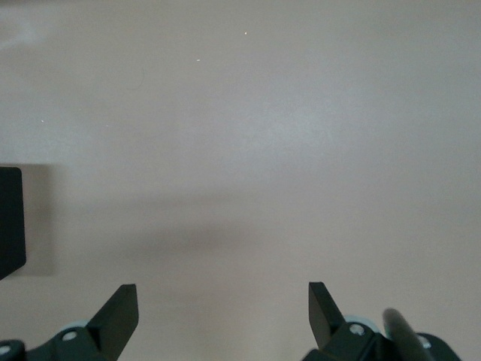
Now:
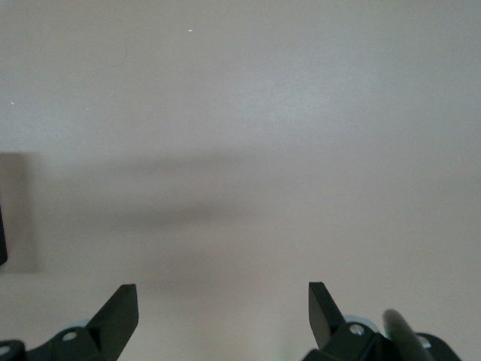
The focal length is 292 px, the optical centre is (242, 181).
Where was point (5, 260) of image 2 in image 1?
[24, 263]
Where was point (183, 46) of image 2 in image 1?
[192, 73]
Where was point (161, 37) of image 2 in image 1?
[174, 66]
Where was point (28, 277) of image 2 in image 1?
[43, 279]
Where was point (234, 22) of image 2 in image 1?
[235, 53]
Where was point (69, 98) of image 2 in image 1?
[92, 117]
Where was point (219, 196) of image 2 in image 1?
[221, 204]
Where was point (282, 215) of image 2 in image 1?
[278, 221]
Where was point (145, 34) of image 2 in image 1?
[160, 64]
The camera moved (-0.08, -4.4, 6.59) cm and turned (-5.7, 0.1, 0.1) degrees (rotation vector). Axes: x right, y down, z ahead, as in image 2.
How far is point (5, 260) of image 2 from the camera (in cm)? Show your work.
Same point in image 1: (24, 263)
Lens distortion: small
Corrected for the turn = (24, 263) rotated by (5.7, -0.1, -0.1) degrees = (28, 233)
Disparity in y = 233 - 260 = -27 px
Pixels from centre = 233 - 181 = 52 px
Depth = (focal length × move down - pixels from centre × move ahead) / disparity = (292 × (-4.4) - 52 × 6.59) / (-27) = (-1284.8 - 342.68) / (-27) = -1627.48 / (-27) = 60.3 cm
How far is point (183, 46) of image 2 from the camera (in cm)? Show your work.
Same point in image 1: (192, 73)
Lens distortion: small
Corrected for the turn = (192, 73) rotated by (5.7, -0.1, -0.1) degrees = (189, 39)
Disparity in y = 39 - 46 = -7 px, too small to triangulate
Depth ≈ 52.4 cm
